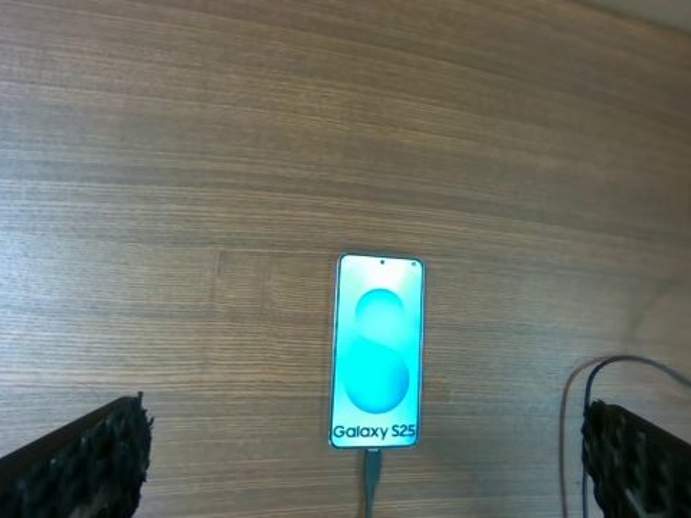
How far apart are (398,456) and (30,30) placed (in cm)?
41.2

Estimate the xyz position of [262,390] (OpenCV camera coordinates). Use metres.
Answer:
(-0.060, 0.096, 0.345)

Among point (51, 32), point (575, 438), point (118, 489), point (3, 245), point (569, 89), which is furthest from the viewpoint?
point (569, 89)

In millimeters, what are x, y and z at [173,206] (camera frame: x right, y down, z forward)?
(-125, -38, 349)

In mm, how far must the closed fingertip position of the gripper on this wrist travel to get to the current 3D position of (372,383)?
268

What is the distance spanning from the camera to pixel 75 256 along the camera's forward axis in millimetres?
330

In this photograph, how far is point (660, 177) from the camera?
1.485 feet

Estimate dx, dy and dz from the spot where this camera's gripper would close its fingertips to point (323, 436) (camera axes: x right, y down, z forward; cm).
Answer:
(-2.1, 9.9, 25.5)

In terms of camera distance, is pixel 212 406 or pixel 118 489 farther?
pixel 212 406

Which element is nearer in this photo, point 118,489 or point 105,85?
point 118,489

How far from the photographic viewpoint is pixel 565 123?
43.5cm

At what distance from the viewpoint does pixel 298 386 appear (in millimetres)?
351

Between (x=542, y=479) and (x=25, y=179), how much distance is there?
1.502ft

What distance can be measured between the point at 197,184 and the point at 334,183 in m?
0.104

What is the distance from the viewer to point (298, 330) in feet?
1.168

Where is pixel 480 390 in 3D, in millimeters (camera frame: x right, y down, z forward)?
(112, 110, 381)

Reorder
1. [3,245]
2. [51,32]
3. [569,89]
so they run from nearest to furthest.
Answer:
[3,245] → [51,32] → [569,89]

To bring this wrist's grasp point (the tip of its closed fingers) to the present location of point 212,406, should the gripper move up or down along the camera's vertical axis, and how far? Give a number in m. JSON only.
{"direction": "down", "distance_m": 0.071}

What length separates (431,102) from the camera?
1.330ft

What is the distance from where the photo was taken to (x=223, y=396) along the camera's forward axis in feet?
1.112

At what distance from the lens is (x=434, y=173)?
397 mm

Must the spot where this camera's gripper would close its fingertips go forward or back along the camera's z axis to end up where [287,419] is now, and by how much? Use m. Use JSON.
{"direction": "forward", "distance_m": 0.251}

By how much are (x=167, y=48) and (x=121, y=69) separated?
3.7 centimetres

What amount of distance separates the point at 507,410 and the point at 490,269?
120 millimetres

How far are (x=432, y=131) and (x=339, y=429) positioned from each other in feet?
0.842

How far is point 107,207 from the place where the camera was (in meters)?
0.339

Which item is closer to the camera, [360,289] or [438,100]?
[360,289]
